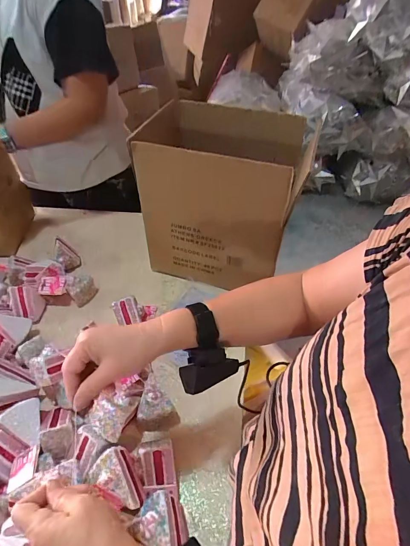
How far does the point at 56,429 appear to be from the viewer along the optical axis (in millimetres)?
529

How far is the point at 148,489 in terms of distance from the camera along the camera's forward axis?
1.652ft

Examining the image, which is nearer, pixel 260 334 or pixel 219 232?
pixel 260 334

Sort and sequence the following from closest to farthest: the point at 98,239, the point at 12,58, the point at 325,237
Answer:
1. the point at 12,58
2. the point at 98,239
3. the point at 325,237

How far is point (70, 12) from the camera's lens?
0.789 meters

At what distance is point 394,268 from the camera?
0.247 m

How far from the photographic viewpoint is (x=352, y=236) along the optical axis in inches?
91.09

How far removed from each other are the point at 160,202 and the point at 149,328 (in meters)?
0.393

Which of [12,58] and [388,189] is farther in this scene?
[388,189]

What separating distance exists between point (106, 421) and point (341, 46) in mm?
2580

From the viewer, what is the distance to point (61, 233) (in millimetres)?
1000

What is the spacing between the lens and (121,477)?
471 mm

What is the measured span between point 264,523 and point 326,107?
8.231 feet

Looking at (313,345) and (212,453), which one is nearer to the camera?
(313,345)

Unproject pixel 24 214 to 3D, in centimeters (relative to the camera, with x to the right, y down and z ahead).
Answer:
(-57.8, -18.7, 103.8)

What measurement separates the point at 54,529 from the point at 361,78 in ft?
8.811

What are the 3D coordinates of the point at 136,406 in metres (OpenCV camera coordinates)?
(-0.120, 0.235, 0.566)

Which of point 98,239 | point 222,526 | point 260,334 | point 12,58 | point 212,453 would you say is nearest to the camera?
point 260,334

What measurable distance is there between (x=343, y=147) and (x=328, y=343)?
2.464 meters

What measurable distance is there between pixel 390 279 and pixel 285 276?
0.616ft

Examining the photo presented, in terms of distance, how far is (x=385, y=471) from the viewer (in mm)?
185

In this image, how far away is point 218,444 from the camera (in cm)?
58.2

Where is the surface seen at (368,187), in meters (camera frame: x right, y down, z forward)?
(1.202, -0.629, 2.378)
